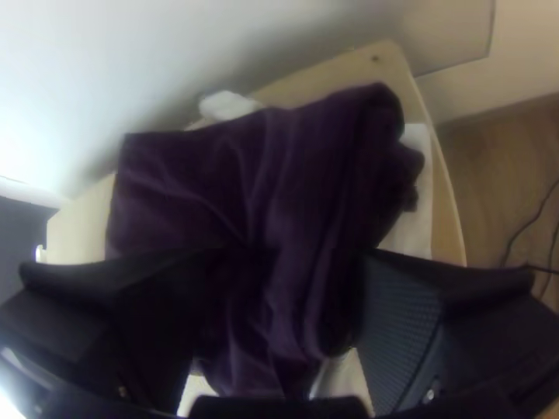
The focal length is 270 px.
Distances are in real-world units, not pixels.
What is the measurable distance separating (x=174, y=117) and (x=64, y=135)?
0.370m

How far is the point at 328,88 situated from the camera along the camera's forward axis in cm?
21.8

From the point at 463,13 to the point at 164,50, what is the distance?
1.863 feet

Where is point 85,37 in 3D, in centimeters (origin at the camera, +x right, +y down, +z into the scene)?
(-33.3, -27.7, 28.9)

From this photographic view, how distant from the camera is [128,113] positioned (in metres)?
0.544

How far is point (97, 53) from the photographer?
33.4 centimetres

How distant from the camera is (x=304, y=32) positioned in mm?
387

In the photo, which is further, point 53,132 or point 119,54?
point 53,132

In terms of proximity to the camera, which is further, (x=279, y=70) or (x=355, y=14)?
(x=279, y=70)

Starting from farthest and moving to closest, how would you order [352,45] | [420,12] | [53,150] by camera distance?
[53,150]
[352,45]
[420,12]

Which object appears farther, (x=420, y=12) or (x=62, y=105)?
(x=62, y=105)

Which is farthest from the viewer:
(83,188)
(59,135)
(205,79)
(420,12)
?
(83,188)

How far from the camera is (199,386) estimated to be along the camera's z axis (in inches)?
9.85

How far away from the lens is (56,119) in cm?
49.0

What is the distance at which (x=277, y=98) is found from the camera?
24.5cm

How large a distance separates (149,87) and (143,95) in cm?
3.4

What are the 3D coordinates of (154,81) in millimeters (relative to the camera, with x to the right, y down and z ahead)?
(-257, -254, 452)

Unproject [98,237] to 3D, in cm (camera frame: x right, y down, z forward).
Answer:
(-34.4, 6.3, 42.3)

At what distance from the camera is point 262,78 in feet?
1.646

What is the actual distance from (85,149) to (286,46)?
2.291 ft

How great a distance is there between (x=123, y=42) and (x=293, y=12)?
0.297m

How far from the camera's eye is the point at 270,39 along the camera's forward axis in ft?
1.301

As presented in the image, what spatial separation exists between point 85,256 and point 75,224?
120mm
